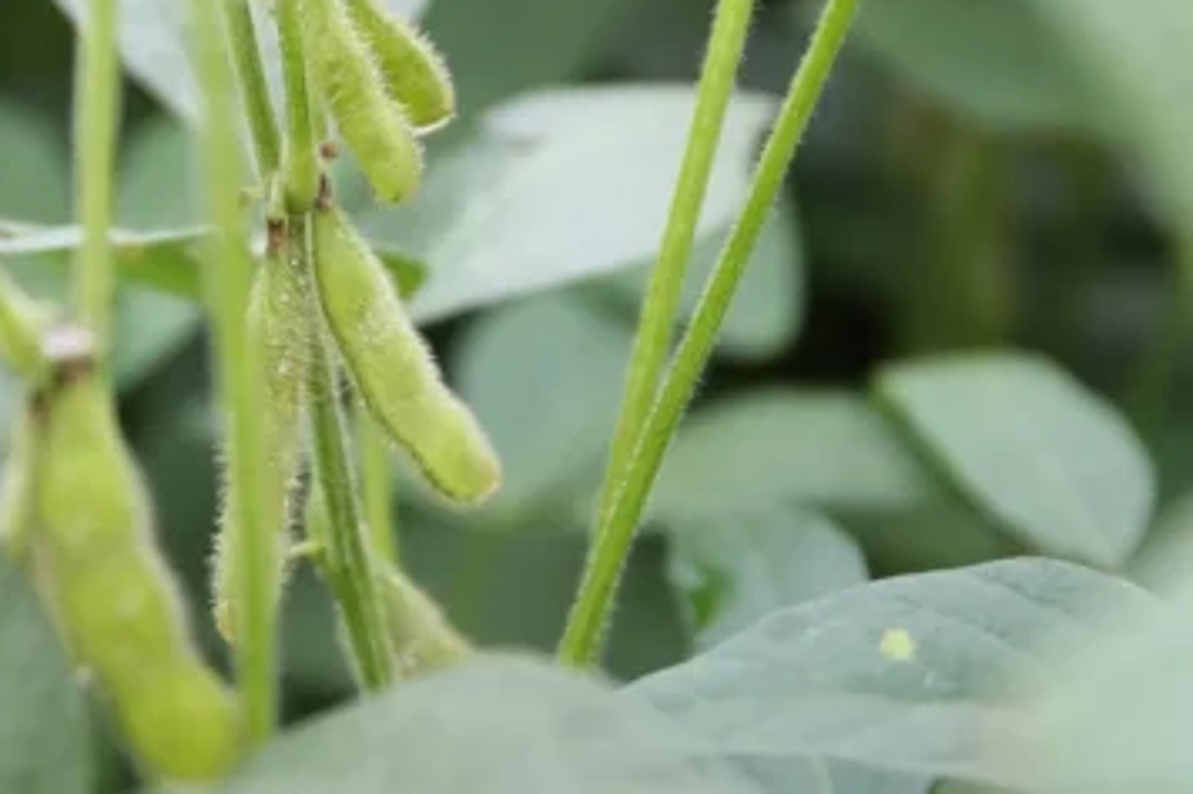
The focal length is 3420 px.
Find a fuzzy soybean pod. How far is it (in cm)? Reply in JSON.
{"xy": [283, 410], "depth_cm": 36.2}
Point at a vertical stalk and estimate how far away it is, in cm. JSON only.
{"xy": [742, 246], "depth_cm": 37.6}
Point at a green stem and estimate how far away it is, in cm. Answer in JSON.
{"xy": [232, 340], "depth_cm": 29.8}
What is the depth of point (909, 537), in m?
0.650
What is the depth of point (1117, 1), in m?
0.244
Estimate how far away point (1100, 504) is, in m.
0.517
